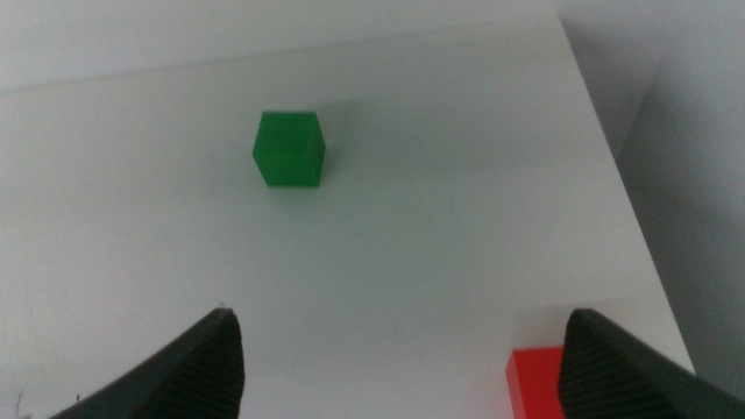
Prompt: Going 11 centimetres along the direction the fingers point: short of the red cube at (x=539, y=381) still? Return JSON.
Response: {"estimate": true}

Prompt: Measure the gap from the fingertips to the green cube at (x=289, y=148). [centimetres] Return JSON.
Response: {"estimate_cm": 36.6}

Prompt: The red cube at (x=539, y=381) right of the gripper? Return JSON.
Response: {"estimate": true}

Prompt: How far vertically does the red cube at (x=539, y=381) sit from the gripper's forward line, in the gripper's own frame? [centimetres] Return JSON. Count up as positive.
Response: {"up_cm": -14.7}

